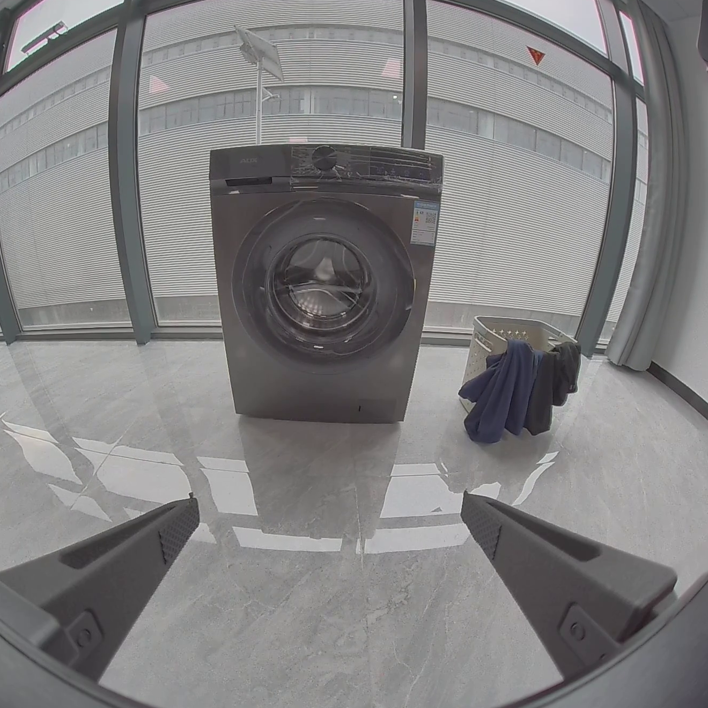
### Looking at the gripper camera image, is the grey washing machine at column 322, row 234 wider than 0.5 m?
yes

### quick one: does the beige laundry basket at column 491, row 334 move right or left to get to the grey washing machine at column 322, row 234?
left

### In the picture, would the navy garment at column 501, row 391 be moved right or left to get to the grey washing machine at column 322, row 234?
left

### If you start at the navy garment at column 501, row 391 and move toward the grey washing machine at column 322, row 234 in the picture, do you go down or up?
up

